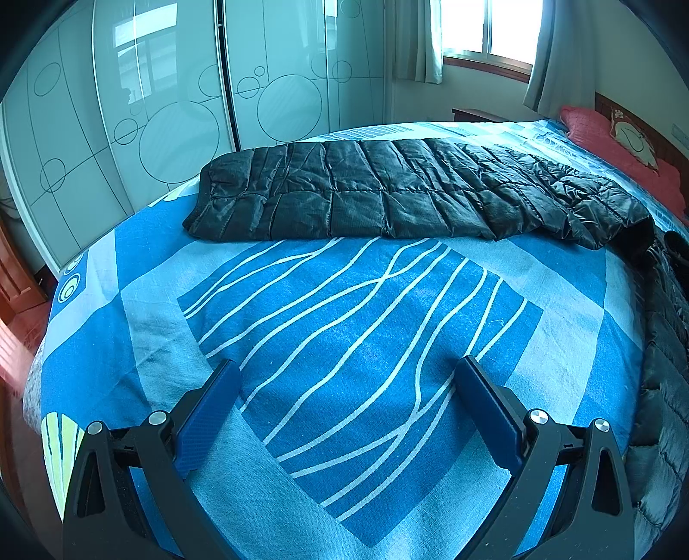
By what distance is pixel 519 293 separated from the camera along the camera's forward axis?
0.131m

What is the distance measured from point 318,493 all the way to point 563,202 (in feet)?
0.936

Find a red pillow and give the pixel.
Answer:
(603, 133)

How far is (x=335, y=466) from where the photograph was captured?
7.8 centimetres

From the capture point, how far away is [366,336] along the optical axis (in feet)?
0.381

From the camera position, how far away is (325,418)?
9.1cm

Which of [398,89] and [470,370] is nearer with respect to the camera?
[470,370]

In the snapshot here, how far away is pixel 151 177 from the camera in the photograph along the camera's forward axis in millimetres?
1099

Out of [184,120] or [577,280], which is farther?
[184,120]

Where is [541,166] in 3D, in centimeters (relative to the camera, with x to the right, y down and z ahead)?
(23.4, -15.0, 23.3)

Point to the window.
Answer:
[486, 26]

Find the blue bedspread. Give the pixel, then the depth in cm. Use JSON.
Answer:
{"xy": [366, 327], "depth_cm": 11.9}

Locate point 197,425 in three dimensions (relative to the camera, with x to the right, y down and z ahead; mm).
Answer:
(-49, 44, 67)

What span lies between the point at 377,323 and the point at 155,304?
0.403 ft

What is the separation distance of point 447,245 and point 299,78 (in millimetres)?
1825

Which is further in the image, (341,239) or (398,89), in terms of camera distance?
(398,89)

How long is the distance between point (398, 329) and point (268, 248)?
0.313 feet

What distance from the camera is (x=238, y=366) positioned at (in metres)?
0.102

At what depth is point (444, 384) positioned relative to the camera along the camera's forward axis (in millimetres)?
100

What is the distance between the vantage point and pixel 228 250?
160mm

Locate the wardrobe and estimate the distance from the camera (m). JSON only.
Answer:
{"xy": [172, 107], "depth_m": 0.938}
